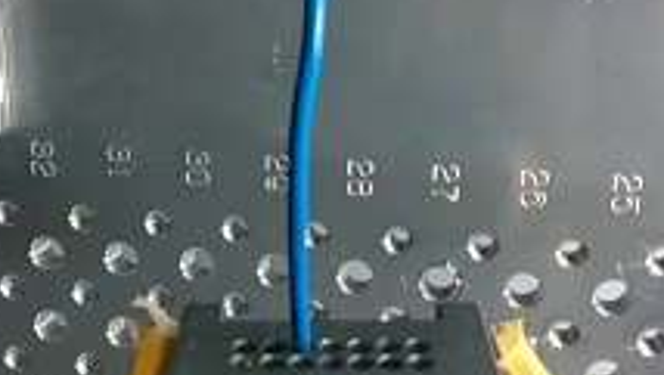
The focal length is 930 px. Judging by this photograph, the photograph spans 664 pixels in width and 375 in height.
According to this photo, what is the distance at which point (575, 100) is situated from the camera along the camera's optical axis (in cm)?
20.8

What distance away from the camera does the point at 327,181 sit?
0.728ft

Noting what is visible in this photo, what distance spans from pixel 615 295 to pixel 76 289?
0.440 feet

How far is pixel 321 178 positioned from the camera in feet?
0.727

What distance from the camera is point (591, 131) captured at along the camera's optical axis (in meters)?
0.209

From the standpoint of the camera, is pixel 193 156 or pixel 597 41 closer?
pixel 597 41

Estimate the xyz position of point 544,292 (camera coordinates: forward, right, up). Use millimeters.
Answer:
(219, 50, -25)

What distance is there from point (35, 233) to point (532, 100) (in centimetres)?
12.7

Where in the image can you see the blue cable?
(314,63)

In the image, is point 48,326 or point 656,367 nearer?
point 656,367

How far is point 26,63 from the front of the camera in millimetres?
228

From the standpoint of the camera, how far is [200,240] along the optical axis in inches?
9.08

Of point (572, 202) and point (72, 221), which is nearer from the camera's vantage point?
point (572, 202)

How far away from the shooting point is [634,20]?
0.665ft

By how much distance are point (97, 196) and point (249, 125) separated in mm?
44

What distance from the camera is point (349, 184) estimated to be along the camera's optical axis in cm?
22.1

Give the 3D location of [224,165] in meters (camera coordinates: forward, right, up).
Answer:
(0.225, -0.026, 0.005)

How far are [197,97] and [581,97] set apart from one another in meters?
0.088
